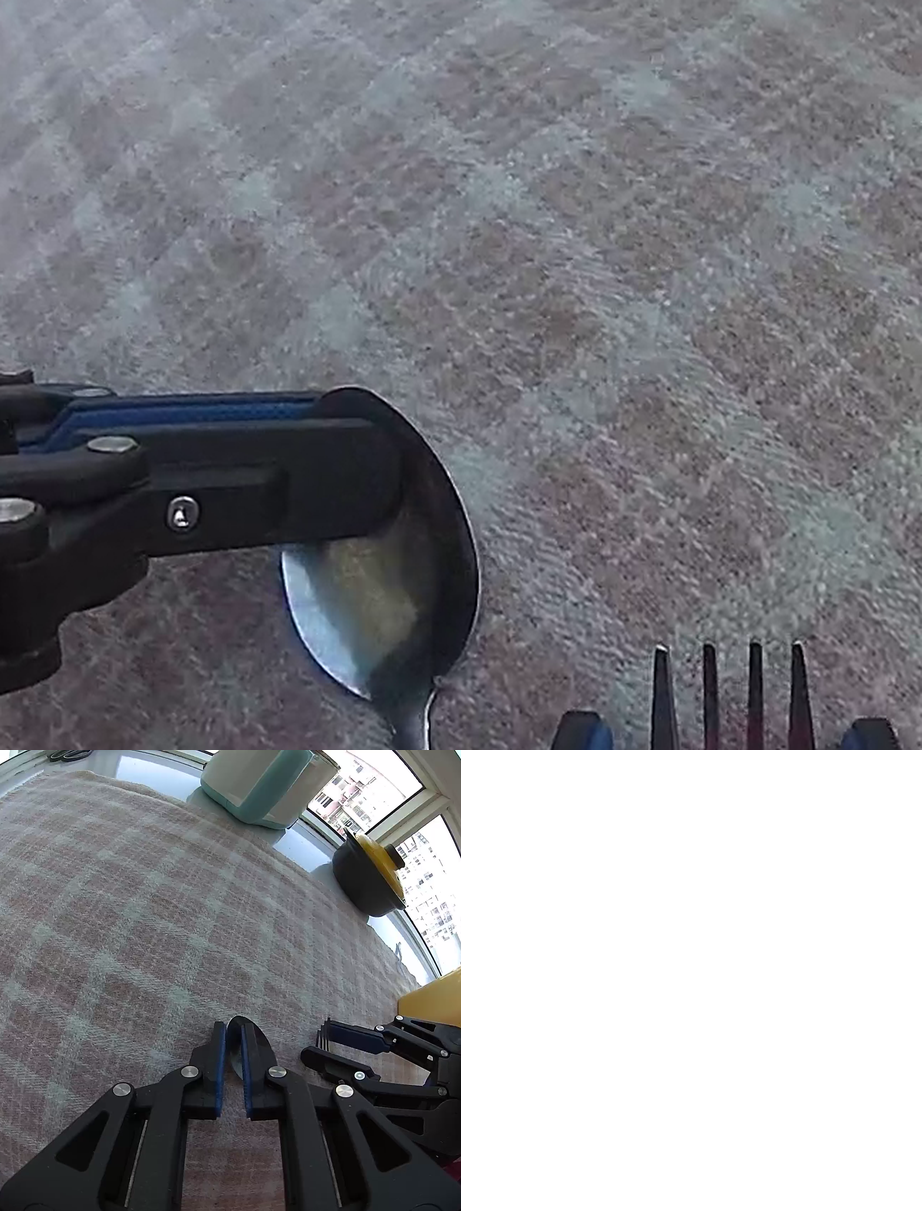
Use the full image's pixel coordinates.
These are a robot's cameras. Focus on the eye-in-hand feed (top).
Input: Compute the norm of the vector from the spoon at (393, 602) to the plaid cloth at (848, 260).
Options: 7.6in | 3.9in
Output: 3.9in
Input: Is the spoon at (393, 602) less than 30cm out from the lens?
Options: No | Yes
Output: Yes
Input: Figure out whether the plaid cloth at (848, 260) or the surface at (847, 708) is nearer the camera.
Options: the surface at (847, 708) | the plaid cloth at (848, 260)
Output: the surface at (847, 708)
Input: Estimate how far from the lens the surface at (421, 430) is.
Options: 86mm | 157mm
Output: 157mm
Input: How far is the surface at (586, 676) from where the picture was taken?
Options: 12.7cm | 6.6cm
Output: 12.7cm
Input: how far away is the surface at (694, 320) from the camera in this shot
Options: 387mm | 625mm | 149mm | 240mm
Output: 149mm
